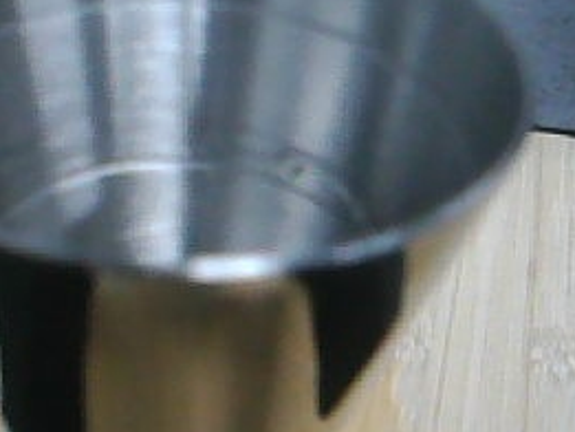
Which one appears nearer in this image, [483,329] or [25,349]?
[25,349]

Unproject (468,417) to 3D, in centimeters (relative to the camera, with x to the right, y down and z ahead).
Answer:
(3.4, 3.8, 20.3)

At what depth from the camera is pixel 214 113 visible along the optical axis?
97 mm

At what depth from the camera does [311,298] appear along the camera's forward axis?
0.198 feet

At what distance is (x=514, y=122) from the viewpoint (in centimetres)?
7.4

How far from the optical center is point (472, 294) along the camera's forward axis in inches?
9.11

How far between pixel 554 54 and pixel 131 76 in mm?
287

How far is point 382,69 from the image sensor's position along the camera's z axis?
0.089 metres

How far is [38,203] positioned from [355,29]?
31 mm

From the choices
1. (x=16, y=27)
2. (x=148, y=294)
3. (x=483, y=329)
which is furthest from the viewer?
(x=483, y=329)

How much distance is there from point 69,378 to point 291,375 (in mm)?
14

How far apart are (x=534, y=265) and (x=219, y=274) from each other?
0.194 m

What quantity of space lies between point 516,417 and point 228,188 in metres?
0.122

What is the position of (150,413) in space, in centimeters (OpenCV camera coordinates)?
(-0.9, 1.2, 6.7)

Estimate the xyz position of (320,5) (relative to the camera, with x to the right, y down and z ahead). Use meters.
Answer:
(0.003, -0.017, 0.091)

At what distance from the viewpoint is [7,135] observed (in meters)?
0.089

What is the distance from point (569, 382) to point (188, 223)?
5.22 inches

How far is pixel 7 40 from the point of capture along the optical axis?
3.41 inches

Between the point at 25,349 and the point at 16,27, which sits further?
the point at 16,27

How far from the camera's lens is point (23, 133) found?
90mm

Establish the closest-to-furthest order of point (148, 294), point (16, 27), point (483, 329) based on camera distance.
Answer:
point (148, 294)
point (16, 27)
point (483, 329)

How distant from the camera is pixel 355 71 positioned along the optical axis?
0.091 metres
